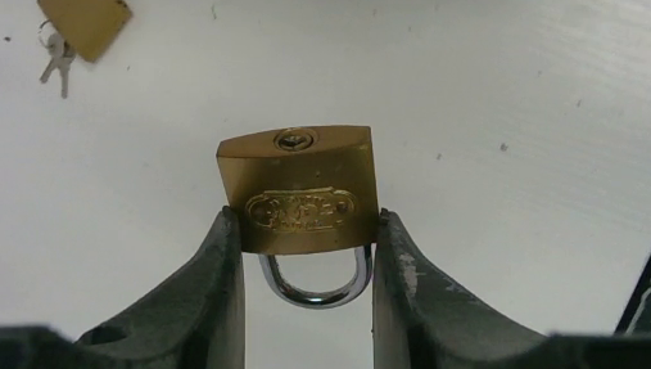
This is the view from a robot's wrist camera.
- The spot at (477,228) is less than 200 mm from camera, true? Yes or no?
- no
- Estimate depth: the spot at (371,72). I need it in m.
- approx. 0.348 m
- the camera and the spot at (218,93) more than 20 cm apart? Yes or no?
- yes
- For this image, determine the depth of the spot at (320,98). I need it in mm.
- approx. 361 mm
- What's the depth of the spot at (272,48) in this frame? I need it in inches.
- approx. 14.4 in
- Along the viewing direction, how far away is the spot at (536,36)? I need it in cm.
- approx. 31.5 cm
